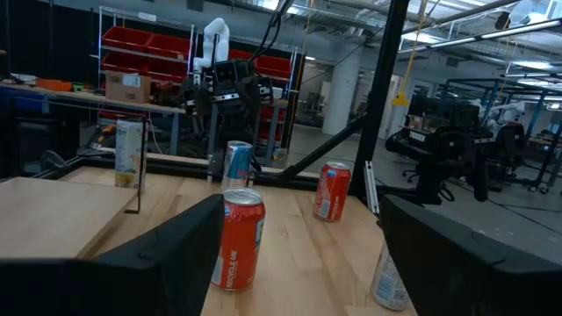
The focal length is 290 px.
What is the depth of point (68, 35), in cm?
339.9
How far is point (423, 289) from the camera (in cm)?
8.2
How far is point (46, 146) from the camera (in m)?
2.684
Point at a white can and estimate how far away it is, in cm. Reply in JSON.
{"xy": [129, 174], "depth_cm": 54.9}
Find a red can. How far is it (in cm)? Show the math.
Position in the image: (330, 192)
Opposite edges: (325, 219), (338, 162)
Apparent span = sqrt((338 - 325)**2 + (219 - 162)**2) = 58 px
True span ~ 12.9 cm
Distance = focal length * true span / apparent span = 290 * 12.9 / 58 = 64.5 cm
